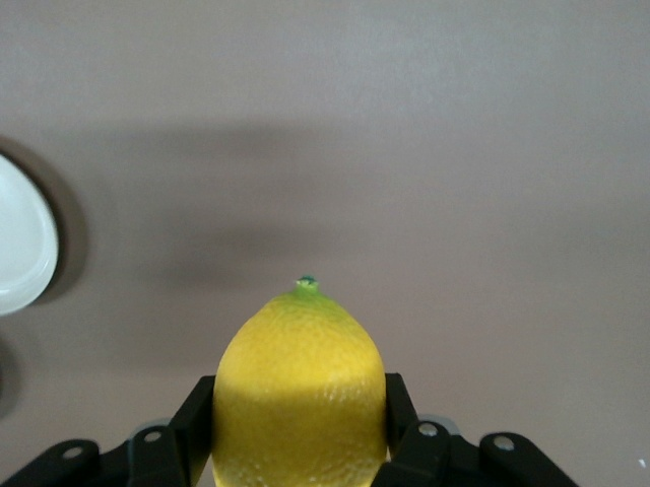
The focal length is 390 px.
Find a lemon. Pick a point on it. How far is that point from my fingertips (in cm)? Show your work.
Where the fingertips would meet: at (301, 388), depth: about 16.4 cm
Lemon: at (299, 415), depth: about 11.2 cm
Ahead = object depth - fingertip depth = 11.2 - 16.4 = -5.2 cm
Right of the fingertips: about 0.3 cm
Down from the fingertips: about -1.1 cm
Total distance = sqrt(ahead^2 + right^2 + down^2) = sqrt((-5.2)^2 + 0.3^2 + (-1.1)^2) = 5.3 cm
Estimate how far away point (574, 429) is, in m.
0.526
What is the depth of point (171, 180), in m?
0.407
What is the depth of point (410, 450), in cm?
10.1
